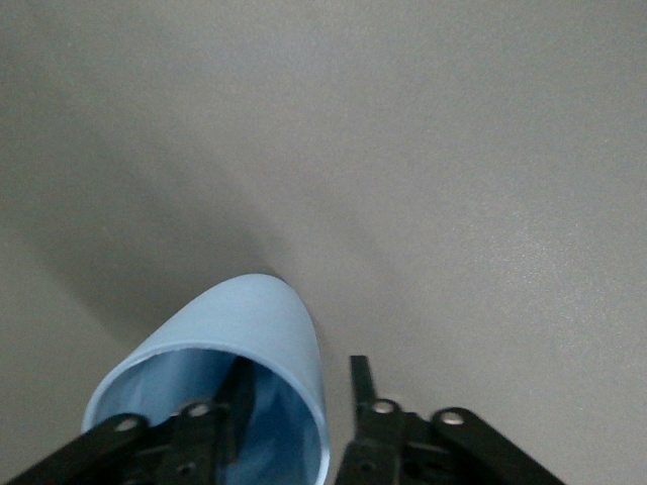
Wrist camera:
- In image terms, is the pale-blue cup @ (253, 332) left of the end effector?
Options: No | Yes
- Yes
